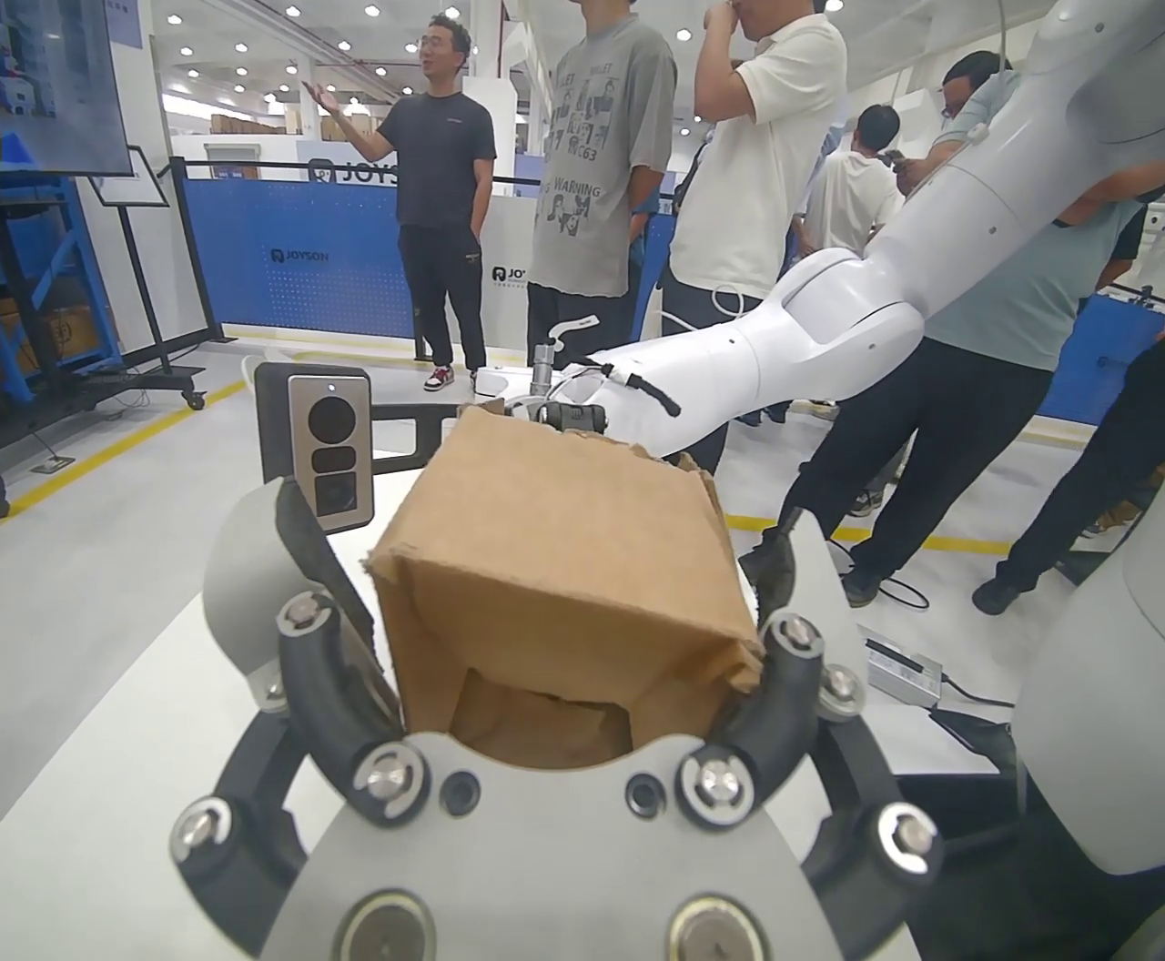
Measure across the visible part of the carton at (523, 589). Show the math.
True size ≈ 7.7 cm
Edges: (384, 626), (728, 536)
Apparent size = √((728 - 384)² + (626 - 536)²) = 356 px
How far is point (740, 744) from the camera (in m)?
0.064
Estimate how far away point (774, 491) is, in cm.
198.3
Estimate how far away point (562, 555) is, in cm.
8.5
